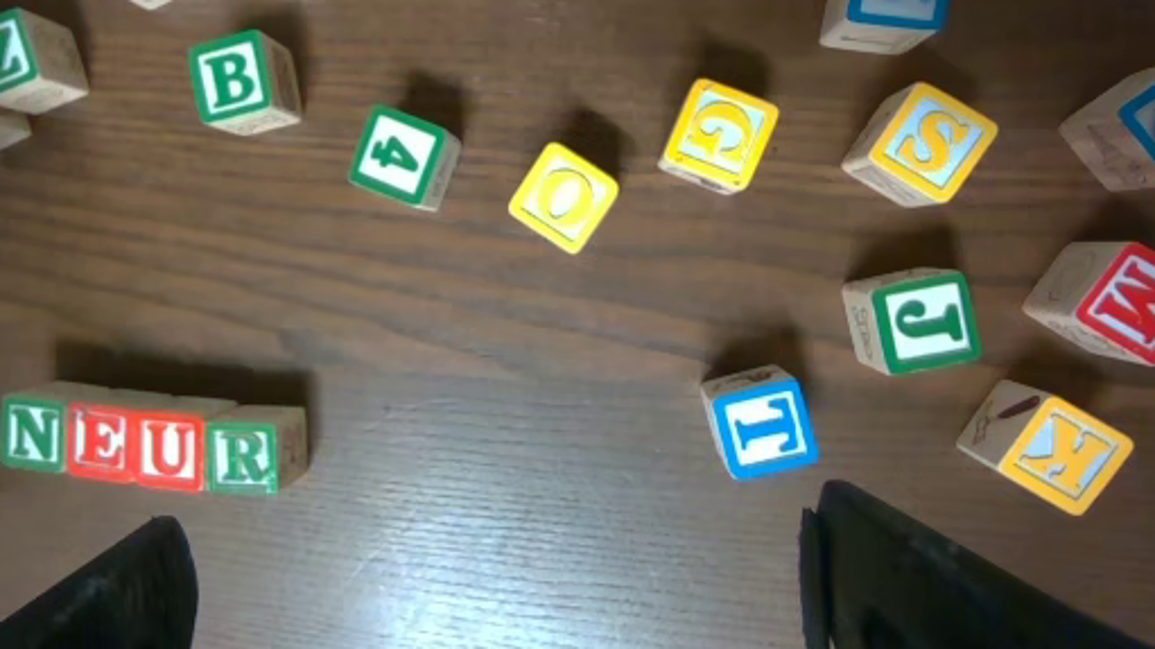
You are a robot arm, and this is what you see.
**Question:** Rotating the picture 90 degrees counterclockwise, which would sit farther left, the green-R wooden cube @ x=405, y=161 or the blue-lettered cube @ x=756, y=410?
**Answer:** the green-R wooden cube

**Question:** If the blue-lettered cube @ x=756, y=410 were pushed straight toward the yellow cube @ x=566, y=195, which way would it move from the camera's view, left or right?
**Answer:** left

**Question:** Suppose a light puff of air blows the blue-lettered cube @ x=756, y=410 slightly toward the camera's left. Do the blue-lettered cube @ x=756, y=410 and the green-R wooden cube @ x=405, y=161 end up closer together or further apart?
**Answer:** closer together

